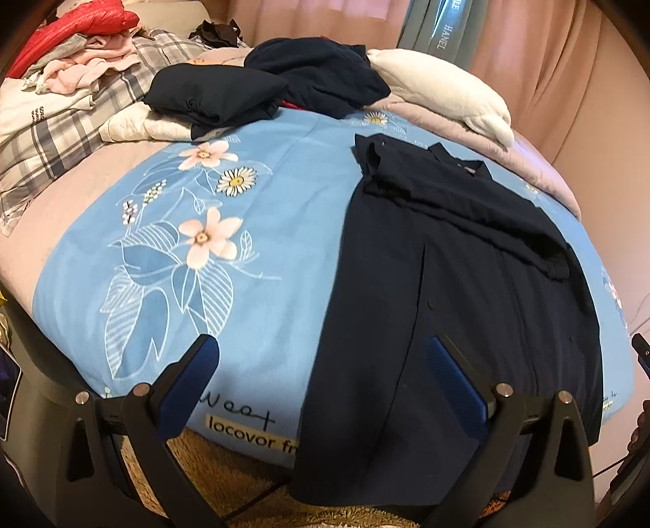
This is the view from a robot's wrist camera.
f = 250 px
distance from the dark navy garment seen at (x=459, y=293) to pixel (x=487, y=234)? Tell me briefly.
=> ~15.4 centimetres
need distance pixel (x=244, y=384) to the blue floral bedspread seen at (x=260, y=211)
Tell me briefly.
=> It comes to 19.7 centimetres.
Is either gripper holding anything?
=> No, both grippers appear open and empty.
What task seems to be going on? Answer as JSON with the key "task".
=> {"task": "folding clothes on a bed"}
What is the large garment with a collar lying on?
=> a blue floral bedspread
